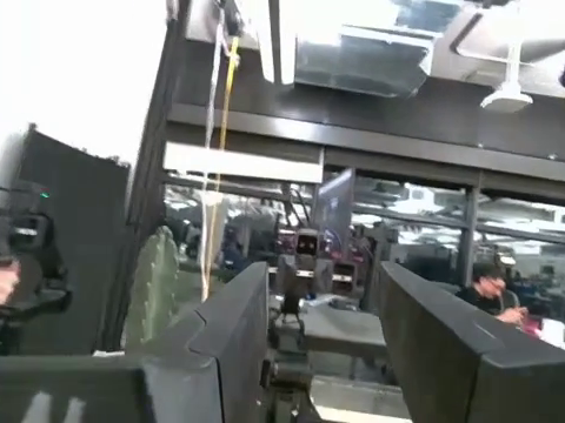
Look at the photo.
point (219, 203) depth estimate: 12.6 feet.
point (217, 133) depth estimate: 13.1 feet.
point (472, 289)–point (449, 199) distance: 3.4 feet.
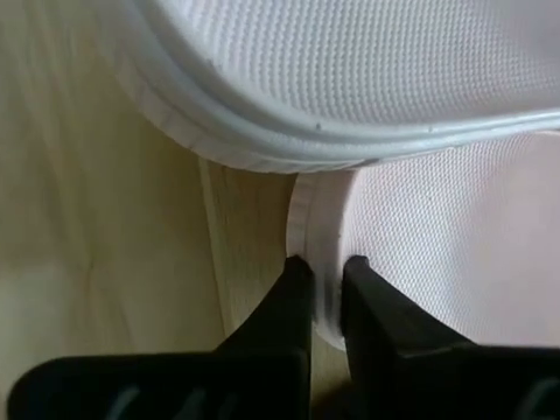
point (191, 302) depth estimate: 0.5 feet.
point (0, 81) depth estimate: 0.4 feet.
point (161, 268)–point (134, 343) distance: 0.1 feet.
